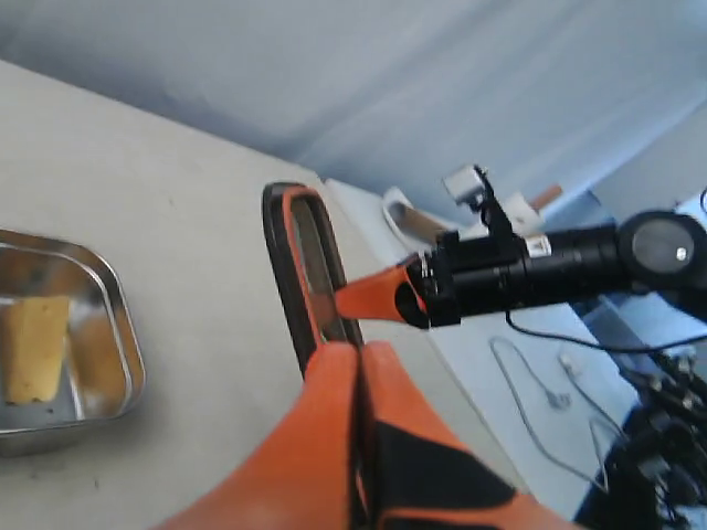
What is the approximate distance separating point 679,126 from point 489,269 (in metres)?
2.206

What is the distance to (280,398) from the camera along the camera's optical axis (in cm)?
56.4

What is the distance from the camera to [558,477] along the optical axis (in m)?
0.985

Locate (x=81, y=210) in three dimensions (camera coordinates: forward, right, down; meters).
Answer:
(0.521, -0.257, -0.029)

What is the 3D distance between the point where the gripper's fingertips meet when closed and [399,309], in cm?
22.1

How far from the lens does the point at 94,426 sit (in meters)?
0.332

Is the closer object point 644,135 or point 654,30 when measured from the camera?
point 654,30

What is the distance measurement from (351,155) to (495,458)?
0.676 meters

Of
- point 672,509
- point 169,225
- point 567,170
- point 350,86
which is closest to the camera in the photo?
point 169,225

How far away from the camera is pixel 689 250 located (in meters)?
0.317

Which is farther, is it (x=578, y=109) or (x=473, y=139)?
(x=578, y=109)

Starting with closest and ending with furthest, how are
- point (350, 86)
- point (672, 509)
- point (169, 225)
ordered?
point (169, 225), point (350, 86), point (672, 509)

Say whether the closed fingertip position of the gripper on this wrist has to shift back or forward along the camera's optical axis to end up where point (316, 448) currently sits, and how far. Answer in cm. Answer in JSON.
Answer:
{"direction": "back", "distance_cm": 4.4}

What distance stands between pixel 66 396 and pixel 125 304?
0.074m

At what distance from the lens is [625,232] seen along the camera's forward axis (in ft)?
1.064

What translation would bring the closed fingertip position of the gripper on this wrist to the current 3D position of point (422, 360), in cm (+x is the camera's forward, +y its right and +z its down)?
(75.9, 11.3, 16.2)

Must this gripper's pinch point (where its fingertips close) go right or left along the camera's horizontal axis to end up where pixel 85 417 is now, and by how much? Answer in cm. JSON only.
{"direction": "left", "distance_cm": 18.8}

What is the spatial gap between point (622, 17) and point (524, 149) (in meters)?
0.445

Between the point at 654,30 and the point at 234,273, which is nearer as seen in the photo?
the point at 234,273

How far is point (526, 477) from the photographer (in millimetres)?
874

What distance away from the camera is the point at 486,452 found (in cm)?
84.0

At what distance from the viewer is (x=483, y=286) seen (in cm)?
32.6

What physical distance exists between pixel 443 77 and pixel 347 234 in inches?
15.65

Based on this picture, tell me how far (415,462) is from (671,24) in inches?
66.74

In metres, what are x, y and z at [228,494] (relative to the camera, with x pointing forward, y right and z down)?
(0.065, -0.015, 0.030)

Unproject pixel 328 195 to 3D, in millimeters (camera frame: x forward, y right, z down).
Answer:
(1104, -47, -91)

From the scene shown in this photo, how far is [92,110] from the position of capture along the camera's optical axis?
64.3 cm
